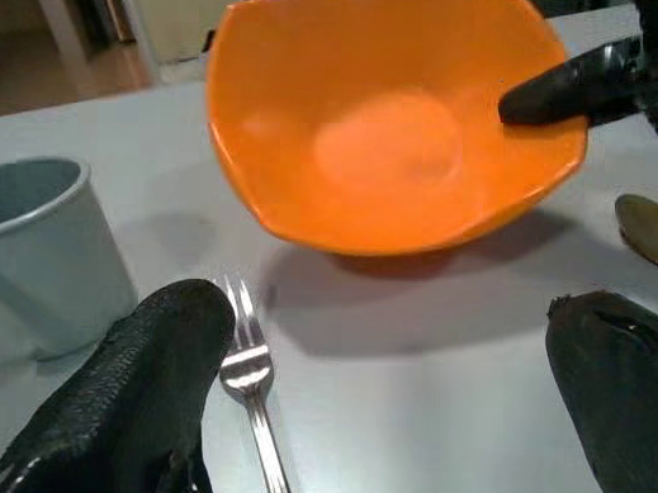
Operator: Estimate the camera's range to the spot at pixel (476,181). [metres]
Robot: Roughly 0.290 metres.
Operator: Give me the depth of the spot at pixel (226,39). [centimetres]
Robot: About 30.3 centimetres.
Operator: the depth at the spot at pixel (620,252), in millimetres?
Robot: Roughly 287 millimetres from the viewpoint.
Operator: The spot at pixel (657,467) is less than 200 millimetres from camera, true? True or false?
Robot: true
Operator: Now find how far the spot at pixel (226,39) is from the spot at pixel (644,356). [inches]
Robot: The distance is about 11.3 inches.
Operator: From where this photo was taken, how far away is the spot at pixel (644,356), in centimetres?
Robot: Approximately 7.1 centimetres.
